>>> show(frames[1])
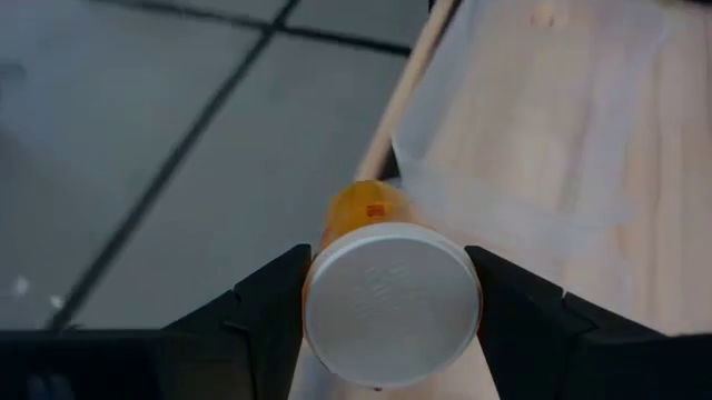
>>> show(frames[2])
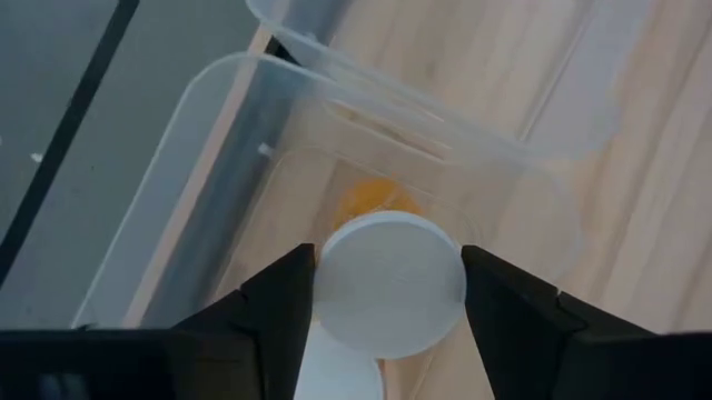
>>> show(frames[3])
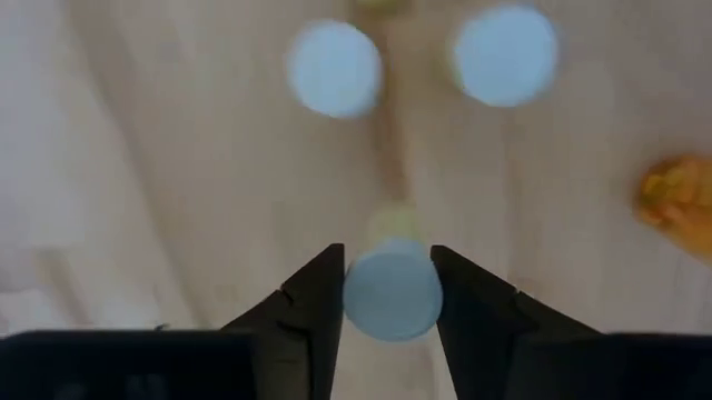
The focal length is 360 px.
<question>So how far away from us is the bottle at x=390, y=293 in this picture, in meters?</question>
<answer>approximately 0.089 metres</answer>
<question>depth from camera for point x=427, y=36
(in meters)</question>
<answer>approximately 0.153 metres</answer>
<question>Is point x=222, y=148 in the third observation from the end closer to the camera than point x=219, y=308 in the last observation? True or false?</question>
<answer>false</answer>
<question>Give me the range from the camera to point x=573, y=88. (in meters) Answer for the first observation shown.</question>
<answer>approximately 0.321 metres</answer>
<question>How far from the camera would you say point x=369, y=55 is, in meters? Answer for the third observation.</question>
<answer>approximately 0.101 metres</answer>
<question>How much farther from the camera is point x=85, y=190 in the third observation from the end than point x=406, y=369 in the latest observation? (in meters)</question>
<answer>1.164 metres</answer>
